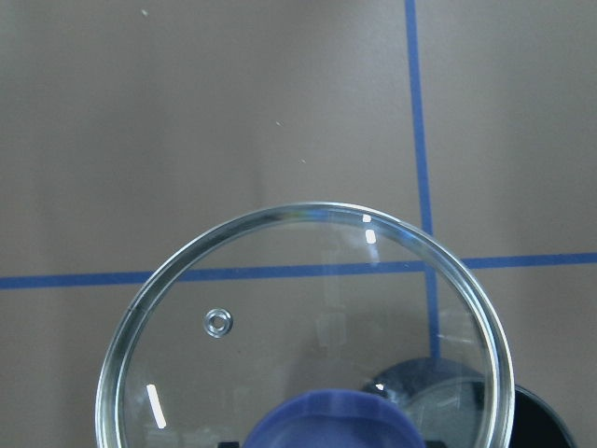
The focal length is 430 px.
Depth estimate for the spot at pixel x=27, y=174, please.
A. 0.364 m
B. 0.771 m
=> A
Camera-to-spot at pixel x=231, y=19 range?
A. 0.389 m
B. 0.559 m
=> A
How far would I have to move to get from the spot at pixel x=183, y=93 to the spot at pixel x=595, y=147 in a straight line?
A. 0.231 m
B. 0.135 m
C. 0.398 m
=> C
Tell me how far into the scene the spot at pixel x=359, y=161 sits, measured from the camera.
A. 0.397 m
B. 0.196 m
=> A
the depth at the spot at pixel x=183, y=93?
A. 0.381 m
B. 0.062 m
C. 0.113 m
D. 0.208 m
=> A
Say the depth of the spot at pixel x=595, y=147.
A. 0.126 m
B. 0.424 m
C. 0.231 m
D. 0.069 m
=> B
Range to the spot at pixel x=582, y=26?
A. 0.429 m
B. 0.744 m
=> A
